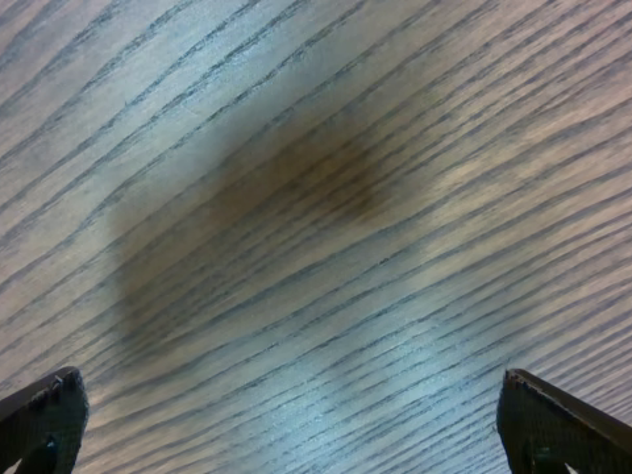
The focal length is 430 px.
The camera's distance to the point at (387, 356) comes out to sixteen centimetres.
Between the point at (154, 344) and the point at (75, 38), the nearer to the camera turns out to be the point at (75, 38).
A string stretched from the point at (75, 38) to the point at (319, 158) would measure eight centimetres.
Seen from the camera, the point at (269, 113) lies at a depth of thirteen centimetres.
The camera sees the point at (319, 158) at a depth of fourteen centimetres.
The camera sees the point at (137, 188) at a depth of thirteen centimetres.
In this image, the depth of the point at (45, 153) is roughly thirteen centimetres.
